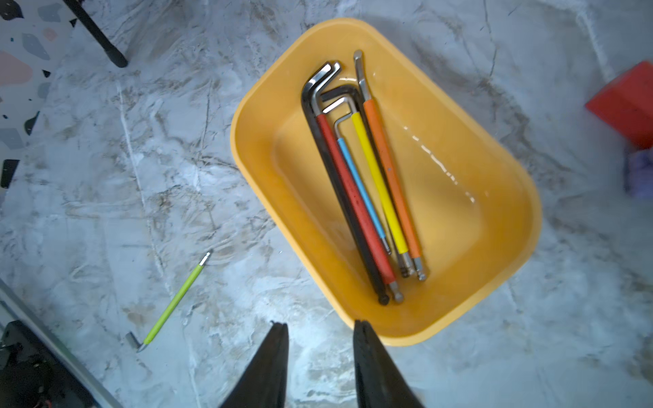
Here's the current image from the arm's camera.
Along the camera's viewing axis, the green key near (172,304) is 28.7cm out.
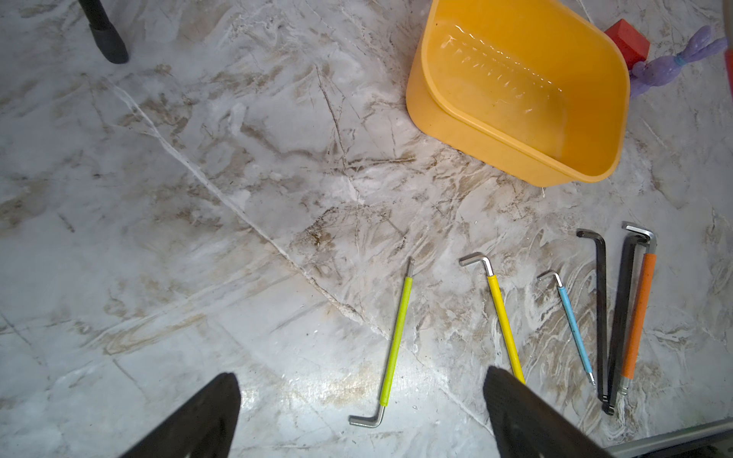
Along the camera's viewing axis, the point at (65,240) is 20.7cm out.
